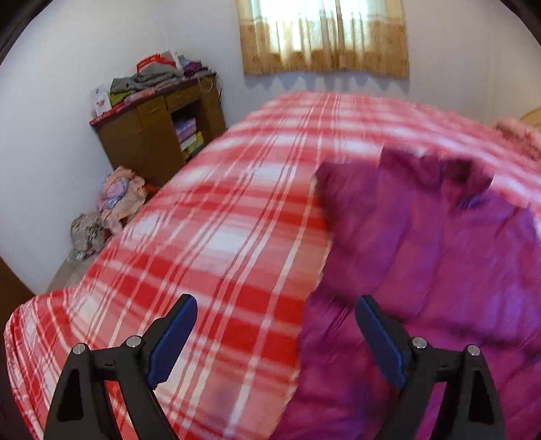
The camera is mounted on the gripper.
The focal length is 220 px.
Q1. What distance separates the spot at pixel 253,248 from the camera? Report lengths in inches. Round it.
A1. Around 10 inches

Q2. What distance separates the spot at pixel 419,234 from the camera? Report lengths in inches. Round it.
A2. Around 8 inches

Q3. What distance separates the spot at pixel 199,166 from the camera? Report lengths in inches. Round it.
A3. Around 18 inches

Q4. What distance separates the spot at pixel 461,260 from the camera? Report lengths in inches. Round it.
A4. Around 7 inches

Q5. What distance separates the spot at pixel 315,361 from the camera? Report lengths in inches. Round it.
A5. Around 5 inches

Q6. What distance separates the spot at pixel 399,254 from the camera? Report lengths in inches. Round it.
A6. Around 7 inches

